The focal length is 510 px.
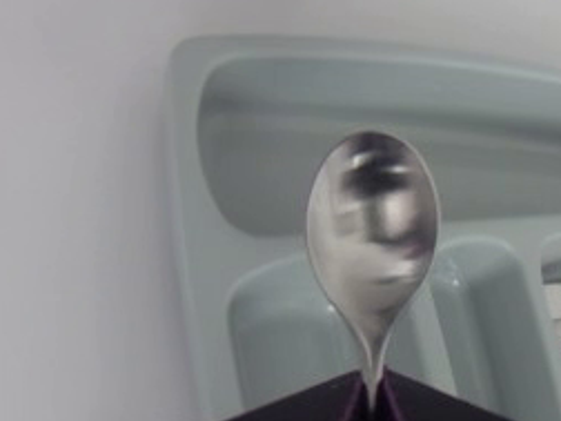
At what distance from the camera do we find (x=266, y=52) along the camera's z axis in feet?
0.610

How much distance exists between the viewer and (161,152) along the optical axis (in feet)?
0.645

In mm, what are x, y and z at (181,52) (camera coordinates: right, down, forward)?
(-38, -58, 179)

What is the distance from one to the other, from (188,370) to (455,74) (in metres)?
0.165

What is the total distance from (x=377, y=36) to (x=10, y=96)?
0.192m

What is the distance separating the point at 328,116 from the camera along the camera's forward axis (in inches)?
8.68

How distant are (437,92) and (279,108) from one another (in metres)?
0.073

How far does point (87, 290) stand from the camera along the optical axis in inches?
6.50

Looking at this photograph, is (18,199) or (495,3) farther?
(495,3)

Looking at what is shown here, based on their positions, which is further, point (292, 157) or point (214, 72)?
point (292, 157)

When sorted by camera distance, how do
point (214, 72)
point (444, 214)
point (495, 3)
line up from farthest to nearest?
point (495, 3) → point (444, 214) → point (214, 72)

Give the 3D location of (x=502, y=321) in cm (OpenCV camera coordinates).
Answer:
(8.3, 4.2, 17.5)

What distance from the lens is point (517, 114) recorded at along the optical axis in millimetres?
245

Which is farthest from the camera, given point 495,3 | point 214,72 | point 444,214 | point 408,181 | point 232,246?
point 495,3

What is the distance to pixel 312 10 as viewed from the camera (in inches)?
10.28

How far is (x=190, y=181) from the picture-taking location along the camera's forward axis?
15.8 centimetres

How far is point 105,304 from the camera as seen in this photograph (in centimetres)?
16.5

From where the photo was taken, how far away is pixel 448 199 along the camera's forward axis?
23.1 centimetres

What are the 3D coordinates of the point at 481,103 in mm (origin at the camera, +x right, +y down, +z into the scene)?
(97, -54, 232)

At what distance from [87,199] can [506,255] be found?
15.6 cm

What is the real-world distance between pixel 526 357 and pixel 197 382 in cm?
11.7

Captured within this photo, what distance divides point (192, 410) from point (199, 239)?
5.8cm
